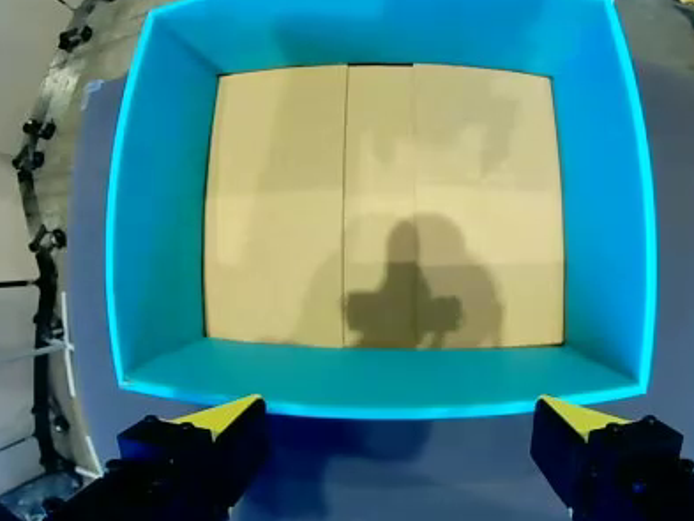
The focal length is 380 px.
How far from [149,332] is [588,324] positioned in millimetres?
364

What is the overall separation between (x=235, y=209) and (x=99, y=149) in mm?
238

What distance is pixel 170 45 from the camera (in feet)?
0.87

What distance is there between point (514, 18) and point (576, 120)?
0.11 meters

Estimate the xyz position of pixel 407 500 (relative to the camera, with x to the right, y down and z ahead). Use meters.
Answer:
(0.055, 0.258, 0.338)

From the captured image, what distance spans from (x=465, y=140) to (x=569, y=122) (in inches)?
4.08

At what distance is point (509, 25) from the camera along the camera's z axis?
24.6 cm

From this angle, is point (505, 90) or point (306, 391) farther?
point (505, 90)

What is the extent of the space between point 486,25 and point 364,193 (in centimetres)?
18.8

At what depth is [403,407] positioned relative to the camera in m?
0.20

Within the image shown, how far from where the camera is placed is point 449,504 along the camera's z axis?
13.04 inches

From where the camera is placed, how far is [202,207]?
0.36 metres

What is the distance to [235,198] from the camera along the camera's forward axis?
0.36m

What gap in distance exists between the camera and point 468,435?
0.33 m

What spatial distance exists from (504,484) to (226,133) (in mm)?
473

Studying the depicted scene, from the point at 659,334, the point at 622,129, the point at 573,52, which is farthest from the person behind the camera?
the point at 659,334

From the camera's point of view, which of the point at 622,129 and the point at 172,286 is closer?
the point at 622,129

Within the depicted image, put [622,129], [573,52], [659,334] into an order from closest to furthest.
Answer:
1. [622,129]
2. [573,52]
3. [659,334]

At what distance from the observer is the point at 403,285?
1.098ft

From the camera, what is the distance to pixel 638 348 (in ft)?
0.61

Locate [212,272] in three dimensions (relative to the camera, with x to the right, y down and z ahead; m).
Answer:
(-0.136, 0.012, 0.361)

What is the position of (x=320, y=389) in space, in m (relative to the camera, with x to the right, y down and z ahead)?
(-0.019, 0.084, 0.236)

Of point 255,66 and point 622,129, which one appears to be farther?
point 255,66
